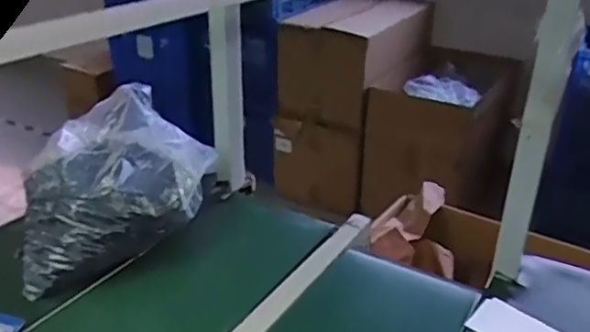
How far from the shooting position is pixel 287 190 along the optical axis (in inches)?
86.90

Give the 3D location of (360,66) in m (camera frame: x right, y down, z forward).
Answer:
(0.217, -0.330, 1.900)

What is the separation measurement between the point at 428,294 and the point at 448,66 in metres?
1.44

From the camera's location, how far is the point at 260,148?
6.988 feet

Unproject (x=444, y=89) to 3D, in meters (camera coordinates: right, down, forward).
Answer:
(0.518, -0.265, 1.981)

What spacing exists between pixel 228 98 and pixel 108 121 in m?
0.23

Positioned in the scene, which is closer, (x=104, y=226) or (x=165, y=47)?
(x=104, y=226)

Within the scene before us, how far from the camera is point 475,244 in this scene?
1477mm

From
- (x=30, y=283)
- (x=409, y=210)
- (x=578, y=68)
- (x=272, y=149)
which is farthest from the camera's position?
(x=272, y=149)

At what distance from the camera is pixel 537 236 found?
1.37m

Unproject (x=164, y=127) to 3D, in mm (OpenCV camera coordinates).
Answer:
(-242, -72, 1062)

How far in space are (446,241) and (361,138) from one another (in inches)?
24.72

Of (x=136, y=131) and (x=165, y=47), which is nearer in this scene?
(x=136, y=131)

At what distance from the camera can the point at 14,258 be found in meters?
0.95

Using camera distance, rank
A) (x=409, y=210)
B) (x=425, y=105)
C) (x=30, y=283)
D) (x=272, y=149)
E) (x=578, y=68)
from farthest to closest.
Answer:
(x=272, y=149), (x=578, y=68), (x=425, y=105), (x=409, y=210), (x=30, y=283)

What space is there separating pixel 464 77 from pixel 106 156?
62.95 inches

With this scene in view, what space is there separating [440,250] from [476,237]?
0.12 m

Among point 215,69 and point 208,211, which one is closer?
point 215,69

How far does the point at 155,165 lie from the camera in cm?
99.2

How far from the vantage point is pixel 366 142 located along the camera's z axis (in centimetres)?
200.7

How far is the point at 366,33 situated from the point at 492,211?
2.501 ft

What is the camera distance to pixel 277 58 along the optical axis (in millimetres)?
1996

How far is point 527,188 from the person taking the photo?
88.6cm
